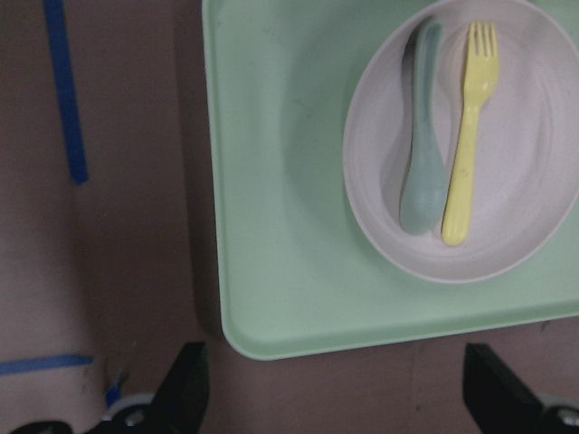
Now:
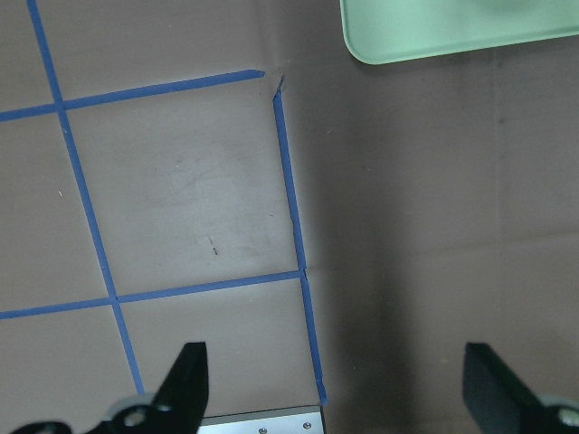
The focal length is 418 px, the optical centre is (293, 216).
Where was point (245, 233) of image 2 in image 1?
out of view
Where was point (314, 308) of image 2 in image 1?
out of view
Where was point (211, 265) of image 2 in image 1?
out of view
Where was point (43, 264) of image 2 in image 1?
out of view
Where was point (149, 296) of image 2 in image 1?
out of view
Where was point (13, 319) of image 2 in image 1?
out of view
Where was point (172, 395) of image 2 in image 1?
on the gripper
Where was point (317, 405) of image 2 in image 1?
out of view
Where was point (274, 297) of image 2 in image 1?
out of view
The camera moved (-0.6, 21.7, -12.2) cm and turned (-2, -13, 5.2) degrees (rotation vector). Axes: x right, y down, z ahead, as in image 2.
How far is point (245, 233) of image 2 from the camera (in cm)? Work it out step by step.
In image 1: out of view, so can't triangulate
Estimated depth ≈ 49.5 cm
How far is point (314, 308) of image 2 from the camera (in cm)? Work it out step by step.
In image 1: out of view, so can't triangulate
Estimated depth ≈ 52.0 cm
